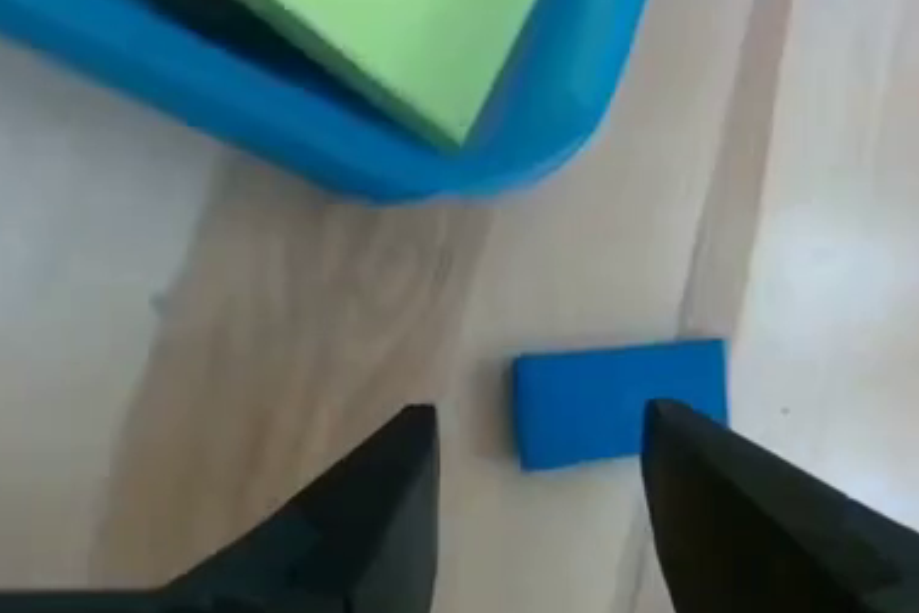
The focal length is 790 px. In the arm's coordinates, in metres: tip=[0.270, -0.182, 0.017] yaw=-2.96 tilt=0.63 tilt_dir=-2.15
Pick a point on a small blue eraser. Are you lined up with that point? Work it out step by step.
Small blue eraser: at (618, 402)
Spot straight below the gripper: (458, 426)
Gap right in the image ≈ 0.028 m
Gap up in the image ≈ 0.004 m
Image right, in the arm's axes = (cos(yaw), sin(yaw)) = (cos(-2.96), sin(-2.96)) = (-0.984, -0.181)
Image up, in the arm's axes = (-sin(yaw), cos(yaw)) = (0.181, -0.984)
Move = gap right · image right + gap up · image up = 0.028 · (-0.984, -0.181) + 0.004 · (0.181, -0.984) = (-0.027, -0.009) m
New position = tip + move = (0.270, -0.182) + (-0.027, -0.009) = (0.243, -0.191) m
Length of the move = √((-0.027)² + (-0.009)²) = 0.028 m
Lined up (within 0.02 m)? 0.028 ≥ 0.02, so no
